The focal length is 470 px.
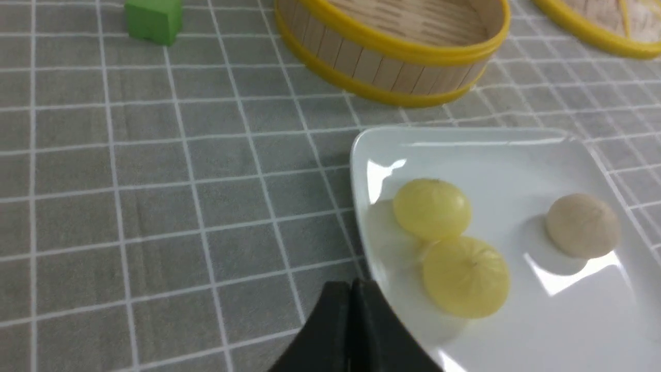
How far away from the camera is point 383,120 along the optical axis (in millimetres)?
409

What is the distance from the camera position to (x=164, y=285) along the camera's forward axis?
280mm

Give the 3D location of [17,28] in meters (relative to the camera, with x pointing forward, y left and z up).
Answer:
(0.363, 0.246, 0.127)

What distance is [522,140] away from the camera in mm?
413

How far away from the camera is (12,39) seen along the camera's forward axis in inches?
14.02

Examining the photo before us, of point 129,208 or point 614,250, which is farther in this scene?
point 614,250

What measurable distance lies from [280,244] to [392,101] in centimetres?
18.1

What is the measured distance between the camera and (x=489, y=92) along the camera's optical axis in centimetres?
47.2

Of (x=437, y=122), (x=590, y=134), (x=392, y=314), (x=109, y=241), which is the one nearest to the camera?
(x=392, y=314)

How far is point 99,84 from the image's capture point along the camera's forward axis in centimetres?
35.2

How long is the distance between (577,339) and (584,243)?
0.225 ft

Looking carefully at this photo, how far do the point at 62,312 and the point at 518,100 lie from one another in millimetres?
433

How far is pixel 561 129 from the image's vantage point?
46.5 cm

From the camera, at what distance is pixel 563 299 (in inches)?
13.22

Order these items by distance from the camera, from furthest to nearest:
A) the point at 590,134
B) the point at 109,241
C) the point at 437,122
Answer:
1. the point at 590,134
2. the point at 437,122
3. the point at 109,241

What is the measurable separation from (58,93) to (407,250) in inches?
10.81

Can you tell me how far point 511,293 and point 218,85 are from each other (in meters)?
0.275

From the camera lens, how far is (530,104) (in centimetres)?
47.8

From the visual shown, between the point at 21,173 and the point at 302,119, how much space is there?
0.200 metres

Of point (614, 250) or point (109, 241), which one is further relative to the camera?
point (614, 250)

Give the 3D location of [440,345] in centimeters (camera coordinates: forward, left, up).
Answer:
(28.5, -6.6, -9.4)

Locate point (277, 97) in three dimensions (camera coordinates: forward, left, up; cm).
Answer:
(39.3, 4.7, 7.9)

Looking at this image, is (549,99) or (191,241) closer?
(191,241)
